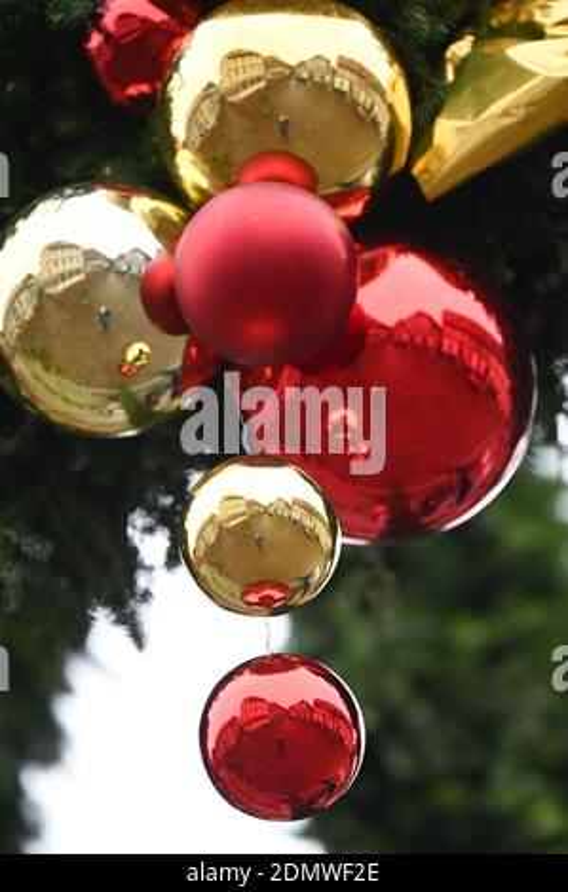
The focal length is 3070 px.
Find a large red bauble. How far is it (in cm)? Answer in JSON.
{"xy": [424, 399], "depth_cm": 166.1}
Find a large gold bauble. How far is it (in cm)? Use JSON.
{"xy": [259, 536], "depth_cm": 161.2}
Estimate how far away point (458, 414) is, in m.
1.662
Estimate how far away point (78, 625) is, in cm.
185.6
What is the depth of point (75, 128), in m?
1.774
